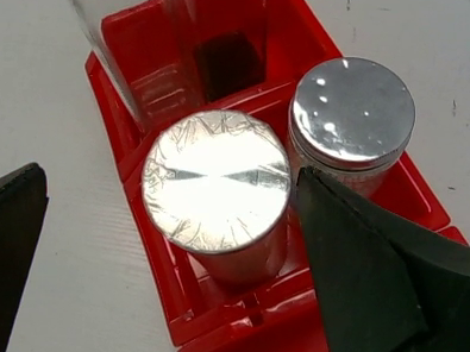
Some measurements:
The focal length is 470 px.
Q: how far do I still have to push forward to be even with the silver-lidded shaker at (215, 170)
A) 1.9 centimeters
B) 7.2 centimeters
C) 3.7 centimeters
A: C
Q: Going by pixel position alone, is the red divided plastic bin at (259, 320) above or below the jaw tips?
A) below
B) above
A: A
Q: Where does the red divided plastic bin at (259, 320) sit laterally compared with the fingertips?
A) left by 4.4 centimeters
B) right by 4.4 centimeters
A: B
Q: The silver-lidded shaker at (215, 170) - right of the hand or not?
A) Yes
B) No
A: A
